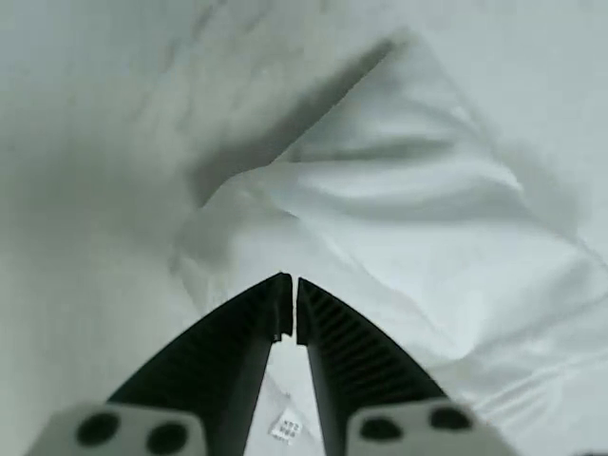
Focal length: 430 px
Depth reading at the spot at [595, 106]?
A: 5 cm B: 19 cm C: 10 cm

B

how far is the spot at [595, 106] from the spot at [164, 172] in real life
A: 40 cm B: 80 cm C: 10 cm D: 20 cm

D

In this image, is the spot at [148, 213] over 39 cm away from the camera?
A: No B: Yes

A

which is nearer, the spot at [11, 84] or the spot at [446, 412]
A: the spot at [11, 84] B: the spot at [446, 412]

B

Compute the depth of the spot at [266, 76] in camera coordinates.
A: 34 cm B: 19 cm

B

At what distance from the camera does the spot at [500, 153] appear?
A: 10 cm B: 20 cm

B

